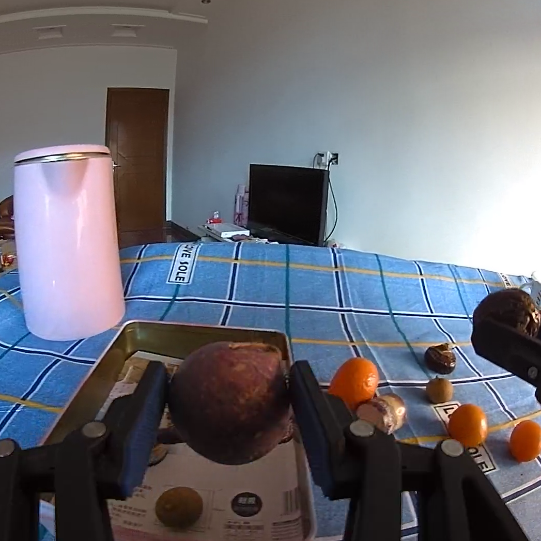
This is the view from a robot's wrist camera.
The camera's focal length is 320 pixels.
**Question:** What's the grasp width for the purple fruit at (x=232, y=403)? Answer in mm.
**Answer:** 44 mm

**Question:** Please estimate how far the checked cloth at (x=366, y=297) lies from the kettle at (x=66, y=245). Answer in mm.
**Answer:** 402 mm

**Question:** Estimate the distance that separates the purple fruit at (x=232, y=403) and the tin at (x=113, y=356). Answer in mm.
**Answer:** 185 mm

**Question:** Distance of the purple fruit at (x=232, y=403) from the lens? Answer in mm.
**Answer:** 99 mm

